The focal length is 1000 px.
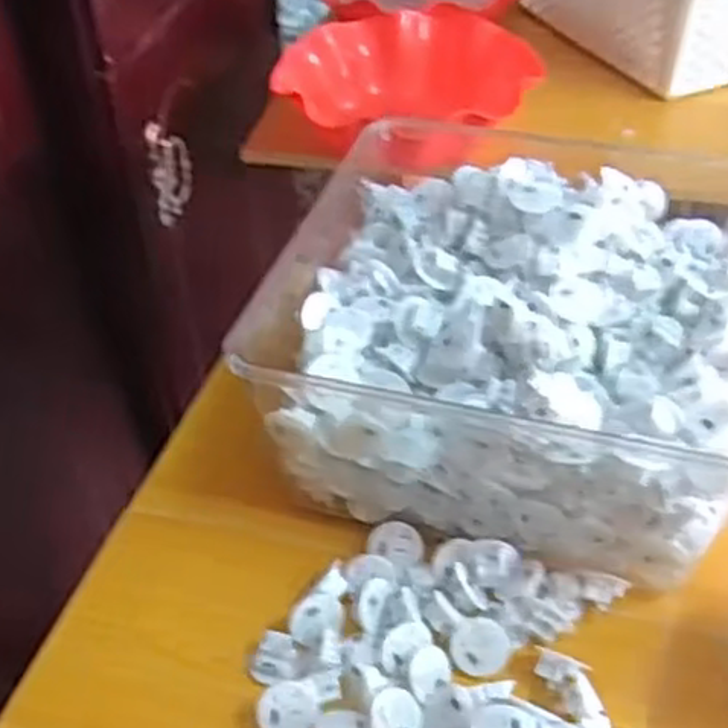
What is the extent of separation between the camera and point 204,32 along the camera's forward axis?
35.08 inches

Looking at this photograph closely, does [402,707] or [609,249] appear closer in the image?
[402,707]

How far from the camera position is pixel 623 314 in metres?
0.625

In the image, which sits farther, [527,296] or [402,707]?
[527,296]

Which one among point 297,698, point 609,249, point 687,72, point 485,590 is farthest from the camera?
point 687,72

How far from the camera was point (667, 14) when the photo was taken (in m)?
0.906

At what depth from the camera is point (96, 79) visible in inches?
30.19

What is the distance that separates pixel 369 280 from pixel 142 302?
12.09 inches

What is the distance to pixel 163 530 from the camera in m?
0.623

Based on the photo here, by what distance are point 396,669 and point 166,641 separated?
0.137 m

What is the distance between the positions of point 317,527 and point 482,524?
103mm

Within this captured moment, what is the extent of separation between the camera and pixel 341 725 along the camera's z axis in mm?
523

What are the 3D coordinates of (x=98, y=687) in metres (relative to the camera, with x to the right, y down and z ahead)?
(-0.151, 0.185, 0.549)

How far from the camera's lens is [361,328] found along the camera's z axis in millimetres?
623

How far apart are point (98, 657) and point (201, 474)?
14.0 cm

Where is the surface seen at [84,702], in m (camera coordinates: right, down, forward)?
(-0.157, 0.192, 0.542)

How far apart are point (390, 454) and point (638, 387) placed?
15.1 centimetres

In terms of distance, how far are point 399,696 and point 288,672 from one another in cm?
6.7

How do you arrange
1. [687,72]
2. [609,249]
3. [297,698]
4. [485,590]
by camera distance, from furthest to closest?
[687,72] > [609,249] > [485,590] > [297,698]

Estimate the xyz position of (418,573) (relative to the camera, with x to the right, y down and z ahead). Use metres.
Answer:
(0.033, 0.129, 0.597)

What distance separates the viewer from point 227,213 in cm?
98.5

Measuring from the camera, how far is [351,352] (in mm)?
610
